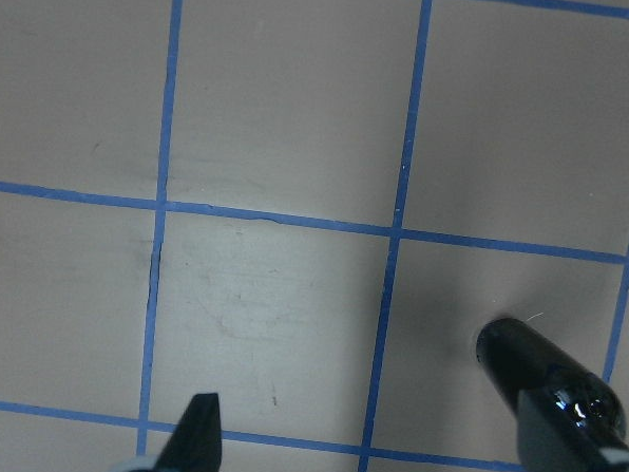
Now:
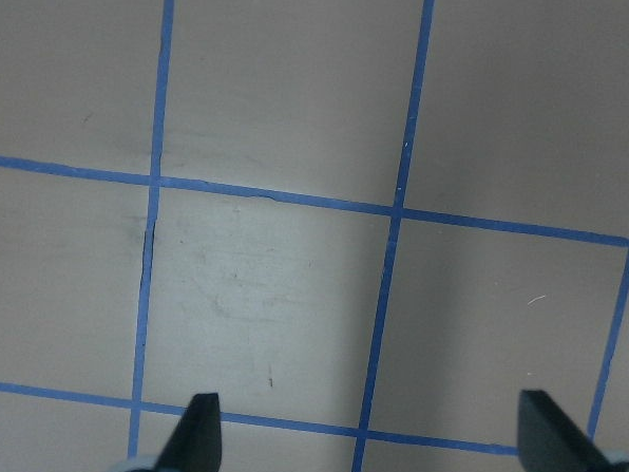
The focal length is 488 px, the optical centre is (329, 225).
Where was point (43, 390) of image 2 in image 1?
[53, 410]
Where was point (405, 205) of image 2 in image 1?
[404, 226]
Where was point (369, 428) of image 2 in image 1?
[372, 445]
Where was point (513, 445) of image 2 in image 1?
[515, 461]
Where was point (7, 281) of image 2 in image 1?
[19, 304]
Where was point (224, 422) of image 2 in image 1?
[229, 441]
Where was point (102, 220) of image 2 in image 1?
[110, 243]
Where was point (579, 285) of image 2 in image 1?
[577, 302]
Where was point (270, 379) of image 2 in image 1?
[274, 398]
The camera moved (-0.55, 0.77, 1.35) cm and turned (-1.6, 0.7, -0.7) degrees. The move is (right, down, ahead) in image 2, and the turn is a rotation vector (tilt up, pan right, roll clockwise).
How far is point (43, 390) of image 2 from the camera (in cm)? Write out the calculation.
Match in image 1: (53, 410)
Lens distortion: small
Without the rotation = (53, 410) rotated by (1.6, -0.7, 0.7) degrees = (46, 392)
Shift in x = 46 - 43 = 3 px, too small to triangulate
Depth ≈ 51.2 cm
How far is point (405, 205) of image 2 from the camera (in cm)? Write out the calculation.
Match in image 1: (404, 226)
Lens distortion: small
Without the rotation = (404, 226) rotated by (1.6, -0.7, 0.7) degrees = (398, 213)
Shift in y = 213 - 205 = 8 px, too small to triangulate
Depth ≈ 48.3 cm
